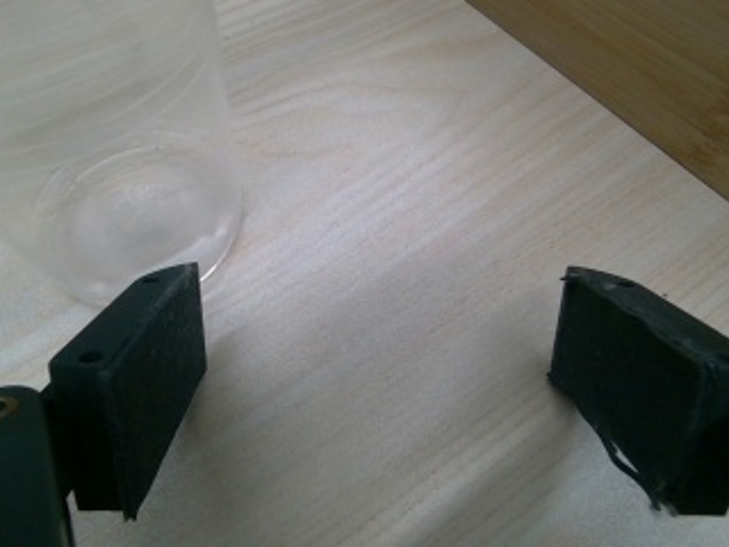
<question>So how far away from us is point [279, 336] in this picture?</question>
<answer>4.2 inches.</answer>
<question>So how far away from us is point [101, 422] in this picture?</question>
<answer>2.3 inches.</answer>
<question>So how far away from us is point [7, 345] in this picture?</question>
<answer>4.1 inches.</answer>
<question>So how far away from us is point [297, 251] in this picture?</question>
<answer>4.6 inches.</answer>
<question>So how far away from us is point [591, 308] in this picture?</question>
<answer>3.2 inches.</answer>
<question>So how far away from us is point [591, 87] in this picture?</question>
<answer>5.7 inches.</answer>
<question>Please tell me the depth of point [707, 78] as seen from the camera.</question>
<answer>4.7 inches.</answer>
<question>What's the length of the vector from point [279, 336] to point [7, 345]?</question>
<answer>2.3 inches.</answer>
